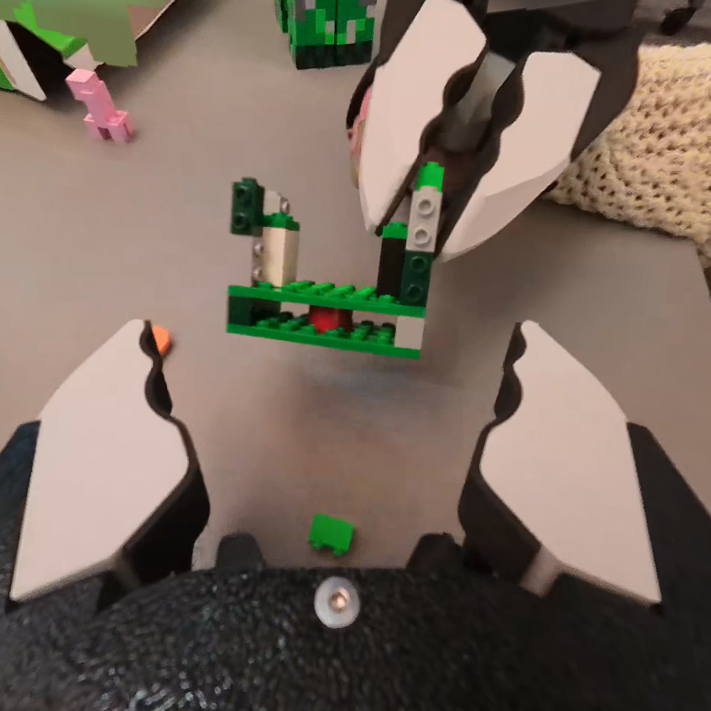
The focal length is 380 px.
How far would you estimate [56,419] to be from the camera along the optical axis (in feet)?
0.26

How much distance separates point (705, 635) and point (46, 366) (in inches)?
9.14

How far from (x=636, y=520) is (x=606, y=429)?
0.02 meters

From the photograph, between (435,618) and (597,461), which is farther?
(597,461)

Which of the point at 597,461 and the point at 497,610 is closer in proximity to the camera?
the point at 497,610

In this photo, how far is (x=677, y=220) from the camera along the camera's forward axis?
24.5 cm

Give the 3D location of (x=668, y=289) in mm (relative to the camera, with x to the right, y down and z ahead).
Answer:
(182, -40, 235)

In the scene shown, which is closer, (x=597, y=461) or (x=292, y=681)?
(x=292, y=681)

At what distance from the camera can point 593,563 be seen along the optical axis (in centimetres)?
6.2

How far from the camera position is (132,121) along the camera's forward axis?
0.26 metres

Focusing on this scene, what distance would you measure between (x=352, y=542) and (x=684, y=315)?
22.2 centimetres

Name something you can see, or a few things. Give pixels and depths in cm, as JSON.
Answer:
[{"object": "loose green brick", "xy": [331, 534], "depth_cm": 15.0}, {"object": "grey table", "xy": [26, 256], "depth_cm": 20.2}, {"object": "cream knitted sleeve", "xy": [685, 147], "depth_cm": 22.8}, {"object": "pink lego pig", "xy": [102, 108], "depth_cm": 23.3}, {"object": "lego build", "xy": [324, 315], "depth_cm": 12.5}]

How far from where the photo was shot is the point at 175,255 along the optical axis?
212 millimetres

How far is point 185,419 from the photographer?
17.2cm

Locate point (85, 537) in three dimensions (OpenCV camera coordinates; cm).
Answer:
(-4.3, 2.9, 5.9)

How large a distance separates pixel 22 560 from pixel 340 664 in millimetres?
49

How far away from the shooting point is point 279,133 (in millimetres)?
271

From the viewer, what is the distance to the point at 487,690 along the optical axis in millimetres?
45
